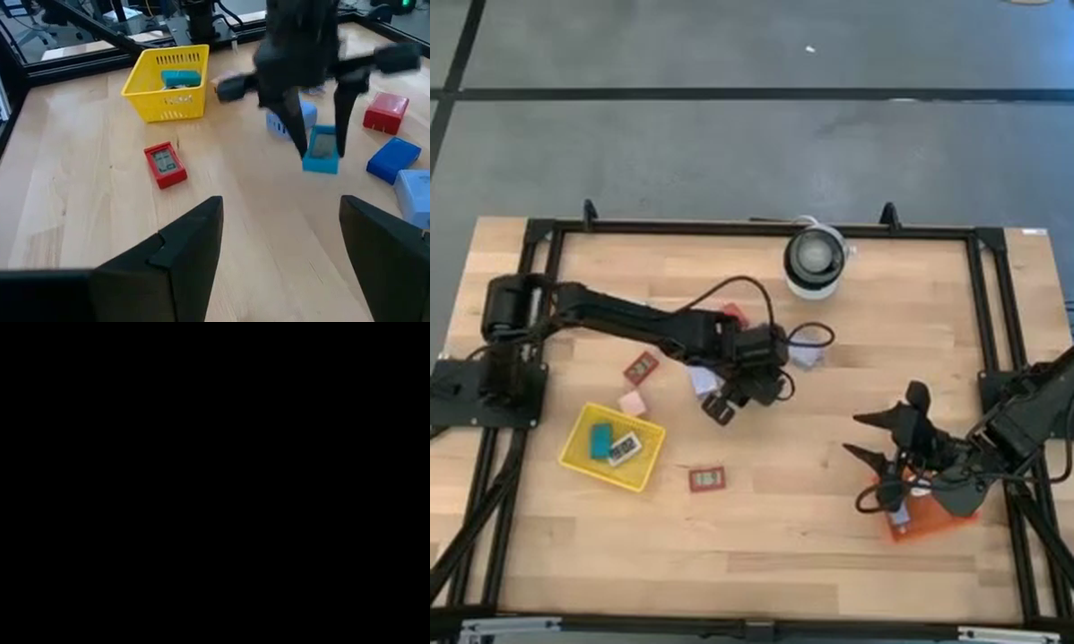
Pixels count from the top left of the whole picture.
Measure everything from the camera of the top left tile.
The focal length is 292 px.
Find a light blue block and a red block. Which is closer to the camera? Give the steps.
Light blue block: at (429, 199), depth ~ 27.2 cm
Red block: at (384, 111), depth ~ 37.7 cm
Depths: 27.2 < 37.7
Closer to the camera: light blue block
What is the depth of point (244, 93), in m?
0.281
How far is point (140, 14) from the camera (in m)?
3.089
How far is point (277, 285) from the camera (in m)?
0.247
